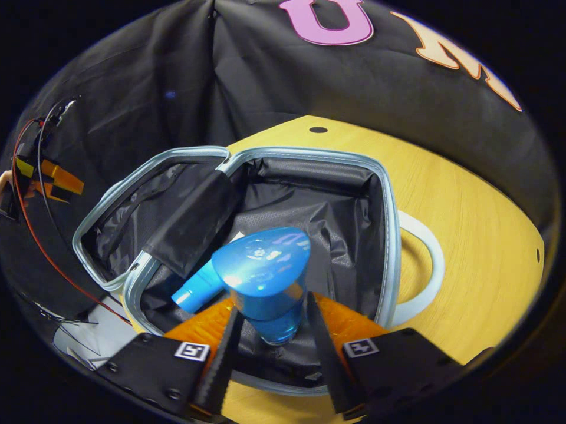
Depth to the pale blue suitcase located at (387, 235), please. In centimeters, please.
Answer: about 15.4 centimeters
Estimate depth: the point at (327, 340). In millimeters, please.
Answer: about 70 millimeters
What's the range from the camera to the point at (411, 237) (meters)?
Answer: about 0.223 meters
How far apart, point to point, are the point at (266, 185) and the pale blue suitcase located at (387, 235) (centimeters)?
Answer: about 20.2 centimeters
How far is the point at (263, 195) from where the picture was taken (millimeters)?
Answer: about 285 millimeters
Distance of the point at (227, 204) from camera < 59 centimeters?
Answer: yep
